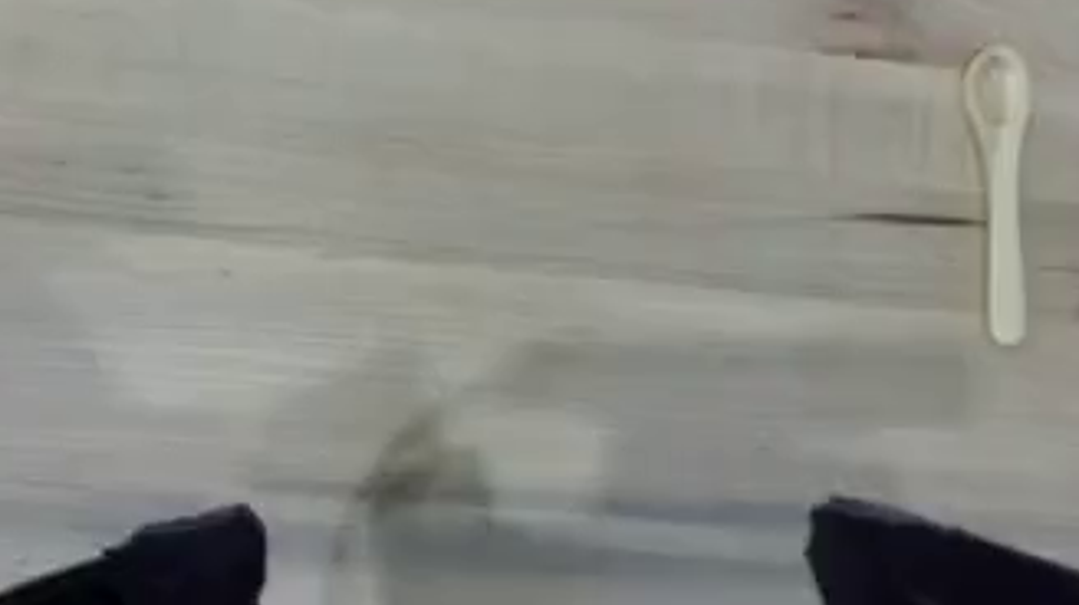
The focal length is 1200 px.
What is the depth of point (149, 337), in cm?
43.4
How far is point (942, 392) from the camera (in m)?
0.457
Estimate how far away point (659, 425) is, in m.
0.449
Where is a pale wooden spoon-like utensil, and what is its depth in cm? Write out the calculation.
Pixel: (998, 80)
Edge pixels: (996, 47), (996, 340)
Span in the image = 340 − 47 = 293 px
Actual span ≈ 11.0 cm
Distance = focal length × actual span / span in the image = 1200 × 11.0 / 293 = 45.1 cm
